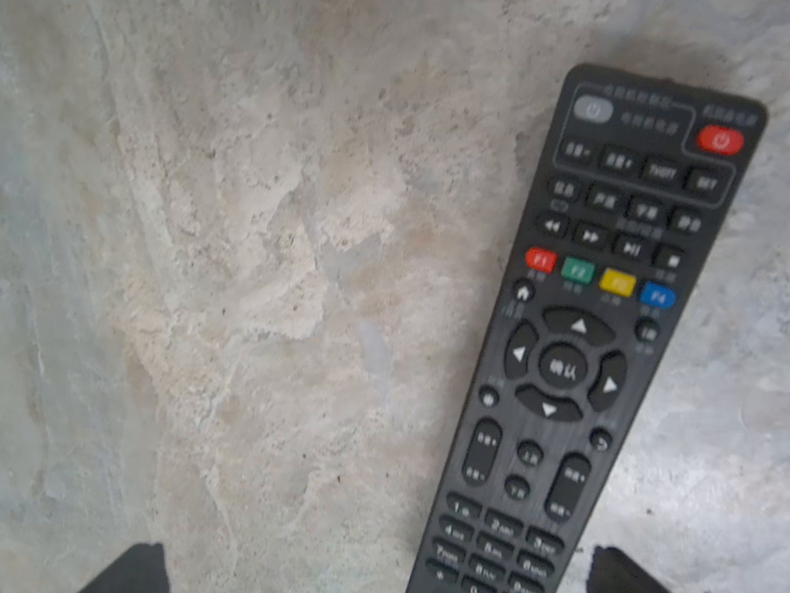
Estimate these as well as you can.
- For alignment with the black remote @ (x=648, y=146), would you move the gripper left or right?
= right
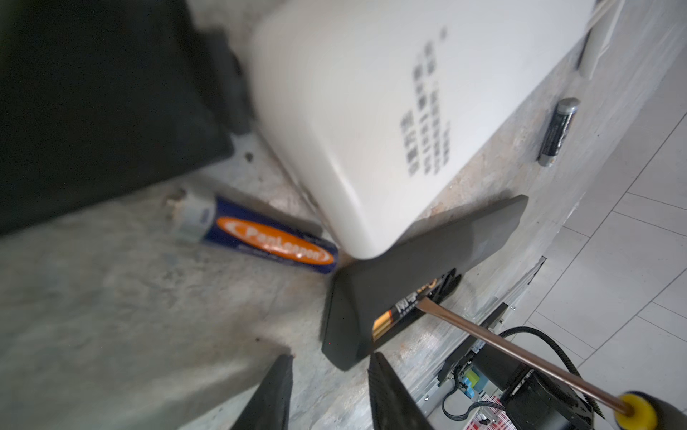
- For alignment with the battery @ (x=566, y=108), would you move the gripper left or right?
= right
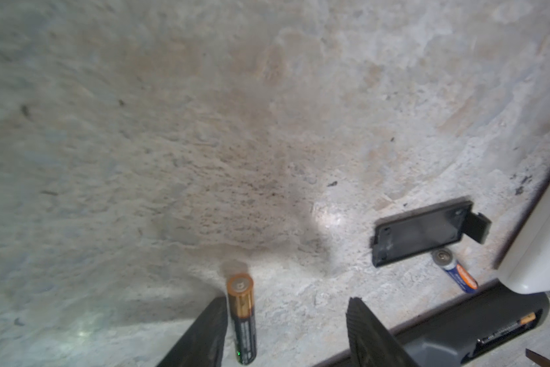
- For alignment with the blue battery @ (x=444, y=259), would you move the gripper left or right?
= right
